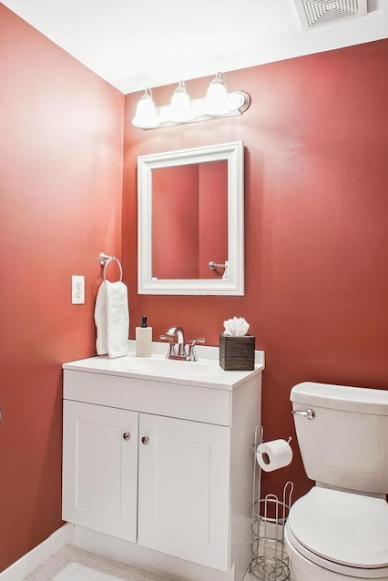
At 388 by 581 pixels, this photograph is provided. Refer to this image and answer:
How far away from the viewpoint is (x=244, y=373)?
1771 mm

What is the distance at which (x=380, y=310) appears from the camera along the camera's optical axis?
1.82m

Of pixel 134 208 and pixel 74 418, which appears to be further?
pixel 134 208

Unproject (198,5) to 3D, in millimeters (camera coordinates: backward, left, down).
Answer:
(-1660, -11, -1084)

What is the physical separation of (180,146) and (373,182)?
0.96 metres

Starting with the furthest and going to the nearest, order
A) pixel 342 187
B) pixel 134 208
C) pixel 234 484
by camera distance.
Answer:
pixel 134 208, pixel 342 187, pixel 234 484

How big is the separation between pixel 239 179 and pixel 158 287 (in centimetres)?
68

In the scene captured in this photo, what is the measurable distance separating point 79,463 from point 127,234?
1.22 meters

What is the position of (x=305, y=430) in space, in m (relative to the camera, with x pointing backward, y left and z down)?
(-1.66, -0.44, 0.56)

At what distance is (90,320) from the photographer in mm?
2078

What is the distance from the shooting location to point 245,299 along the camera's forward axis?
2063 mm

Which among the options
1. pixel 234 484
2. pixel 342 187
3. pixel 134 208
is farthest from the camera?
pixel 134 208

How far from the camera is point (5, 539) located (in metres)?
1.53

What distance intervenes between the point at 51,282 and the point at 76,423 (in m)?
0.64

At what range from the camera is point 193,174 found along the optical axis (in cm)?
218

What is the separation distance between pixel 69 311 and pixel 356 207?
1367 millimetres

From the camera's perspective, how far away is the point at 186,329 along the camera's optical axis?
218 centimetres

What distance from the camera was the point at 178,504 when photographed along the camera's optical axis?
161cm

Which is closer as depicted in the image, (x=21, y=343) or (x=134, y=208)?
(x=21, y=343)

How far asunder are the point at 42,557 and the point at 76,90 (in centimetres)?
212

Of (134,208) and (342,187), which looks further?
(134,208)

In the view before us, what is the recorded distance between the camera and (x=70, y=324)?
193cm

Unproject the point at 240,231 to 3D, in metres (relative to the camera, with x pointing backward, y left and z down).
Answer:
(-2.05, -0.22, -0.28)
